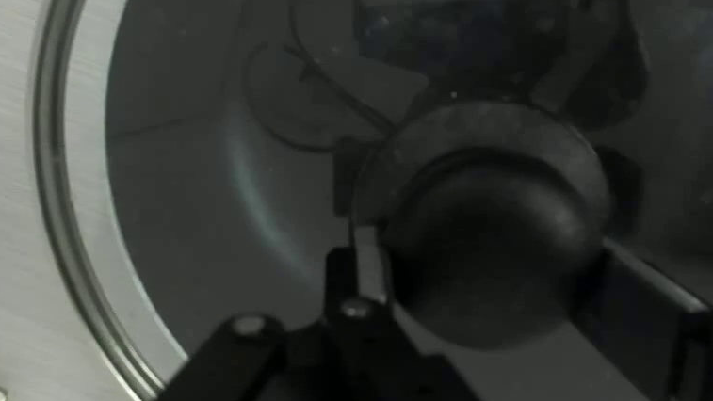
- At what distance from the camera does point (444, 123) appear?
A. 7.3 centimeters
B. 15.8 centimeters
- B. 15.8 centimeters
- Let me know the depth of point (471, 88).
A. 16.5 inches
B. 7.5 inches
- B. 7.5 inches
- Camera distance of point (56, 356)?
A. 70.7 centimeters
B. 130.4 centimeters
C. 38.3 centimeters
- C. 38.3 centimeters
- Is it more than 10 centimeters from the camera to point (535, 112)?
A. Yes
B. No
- A. Yes
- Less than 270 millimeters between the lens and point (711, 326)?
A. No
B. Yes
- B. Yes
